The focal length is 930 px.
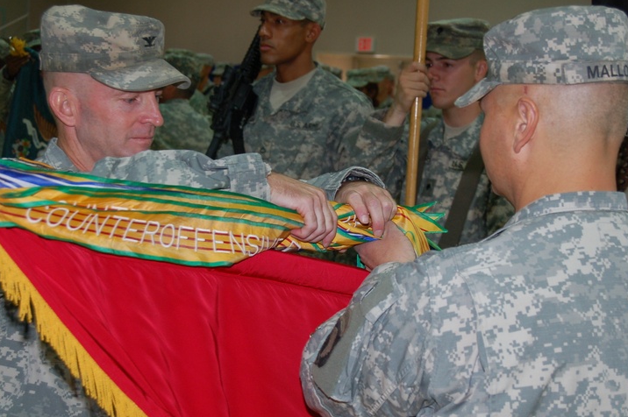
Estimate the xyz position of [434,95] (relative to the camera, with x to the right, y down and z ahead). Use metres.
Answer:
(0.46, -0.43, 3.55)

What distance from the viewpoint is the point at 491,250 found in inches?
48.1

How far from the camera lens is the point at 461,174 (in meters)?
3.37

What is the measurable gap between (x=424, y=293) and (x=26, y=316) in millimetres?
848

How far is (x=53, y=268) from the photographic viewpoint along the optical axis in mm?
1495

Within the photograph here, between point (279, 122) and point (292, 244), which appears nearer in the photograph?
point (292, 244)

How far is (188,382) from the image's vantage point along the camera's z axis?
162 cm

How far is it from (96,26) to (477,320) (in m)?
1.02

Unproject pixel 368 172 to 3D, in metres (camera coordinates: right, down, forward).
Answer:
(0.11, -0.07, 1.80)

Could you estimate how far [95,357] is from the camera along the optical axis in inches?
58.1

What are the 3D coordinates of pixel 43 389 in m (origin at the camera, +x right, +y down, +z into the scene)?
(-0.51, 0.34, 1.73)

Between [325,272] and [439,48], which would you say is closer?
[325,272]

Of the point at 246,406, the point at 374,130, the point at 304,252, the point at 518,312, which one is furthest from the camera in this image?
the point at 374,130

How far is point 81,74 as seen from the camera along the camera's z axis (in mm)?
1807

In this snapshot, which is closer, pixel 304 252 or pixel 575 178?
pixel 575 178

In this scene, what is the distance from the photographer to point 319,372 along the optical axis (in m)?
1.28

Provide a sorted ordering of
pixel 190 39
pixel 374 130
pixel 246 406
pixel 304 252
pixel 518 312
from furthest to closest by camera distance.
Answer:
1. pixel 190 39
2. pixel 374 130
3. pixel 304 252
4. pixel 246 406
5. pixel 518 312

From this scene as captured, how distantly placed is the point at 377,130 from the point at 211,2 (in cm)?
998

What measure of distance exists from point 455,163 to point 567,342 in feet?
7.49

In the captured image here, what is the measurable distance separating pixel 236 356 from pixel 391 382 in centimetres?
53

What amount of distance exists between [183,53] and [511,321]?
451 centimetres

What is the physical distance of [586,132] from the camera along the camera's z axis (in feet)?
4.20

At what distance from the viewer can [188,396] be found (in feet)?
5.31
